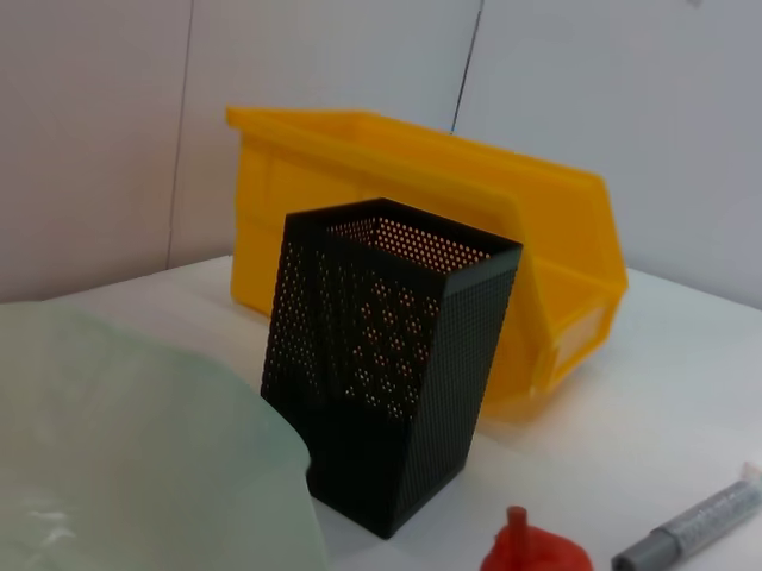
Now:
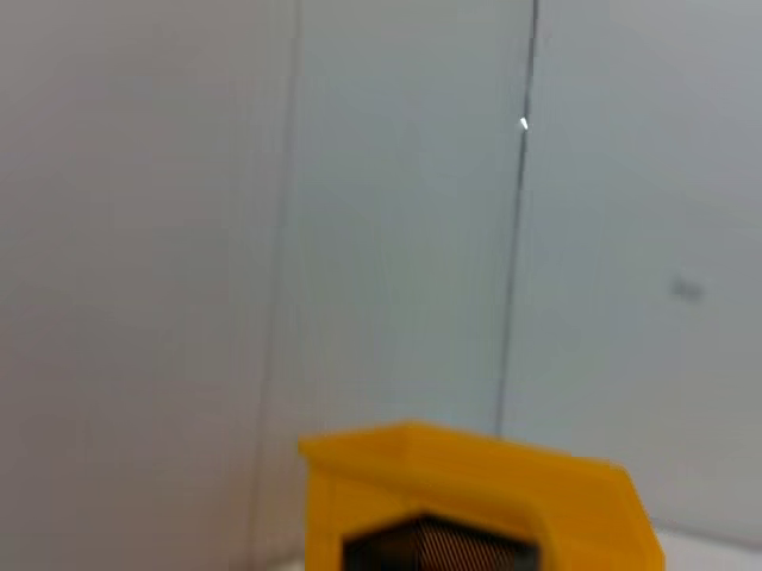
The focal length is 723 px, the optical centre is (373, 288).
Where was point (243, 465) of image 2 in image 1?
[163, 137]
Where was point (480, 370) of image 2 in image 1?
[443, 70]
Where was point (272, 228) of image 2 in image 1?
out of view
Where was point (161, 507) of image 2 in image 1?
[60, 172]
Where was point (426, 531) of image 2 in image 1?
[384, 221]
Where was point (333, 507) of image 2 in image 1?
[271, 192]
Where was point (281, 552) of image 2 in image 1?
[208, 240]
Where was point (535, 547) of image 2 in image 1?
[517, 243]
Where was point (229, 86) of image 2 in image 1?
out of view
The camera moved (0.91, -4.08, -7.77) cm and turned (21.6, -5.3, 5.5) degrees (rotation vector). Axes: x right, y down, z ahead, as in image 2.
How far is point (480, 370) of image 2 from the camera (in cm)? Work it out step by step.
Match in image 1: (443, 70)
Lens distortion: small
Corrected for the turn = (443, 70) rotated by (-21.6, 5.3, -5.5) degrees = (500, 339)
Disparity in y = 339 − 370 = -31 px
Pixels from centre = 339 − 288 = 51 px
Depth = (focal length × move down − pixels from centre × move ahead) ÷ disparity = (723 × (-4.08) − 51 × (-7.77)) ÷ (-31) = (-2949.84 − (-396.27)) ÷ (-31) = -2553.57 ÷ (-31) = 82.4 cm
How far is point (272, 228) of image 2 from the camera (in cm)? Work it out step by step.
Match in image 1: out of view, so can't triangulate
Depth by eye ≈ 54.8 cm
